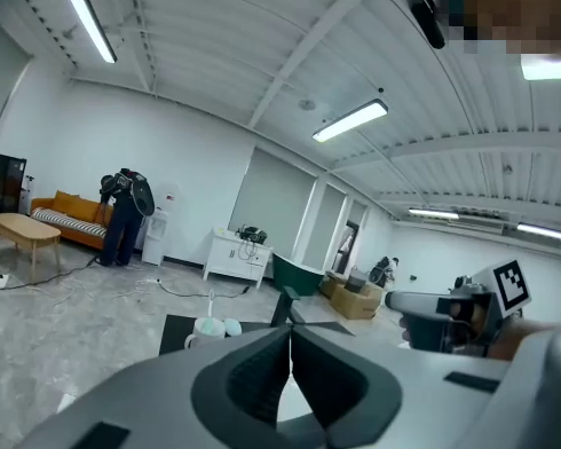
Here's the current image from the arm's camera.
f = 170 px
Which is nearer in depth, pixel (x=267, y=184) or pixel (x=229, y=135)?
Answer:
It's pixel (x=229, y=135).
Which is nearest the camera out of pixel (x=173, y=97) and pixel (x=401, y=230)?
Answer:
Pixel (x=173, y=97), I think.
At what distance from the camera does pixel (x=137, y=228) appear?
Answer:
It's roughly 1.90 m from the lens.
Distance from camera: which is greater, pixel (x=255, y=128) or pixel (x=424, y=337)?
Answer:
The farther one is pixel (x=255, y=128).
what is distance between pixel (x=267, y=184) and pixel (x=401, y=230)
Answer:
Around 4.35 m, point to point.
